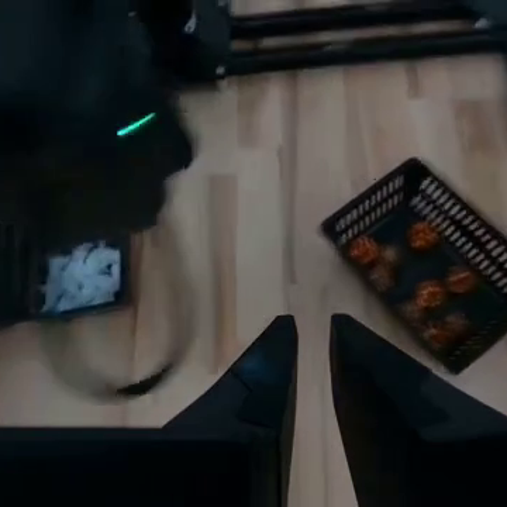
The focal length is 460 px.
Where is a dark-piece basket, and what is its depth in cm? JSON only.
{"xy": [409, 199], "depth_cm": 43.3}
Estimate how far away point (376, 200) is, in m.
0.41
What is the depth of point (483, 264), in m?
0.40
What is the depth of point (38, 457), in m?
0.04
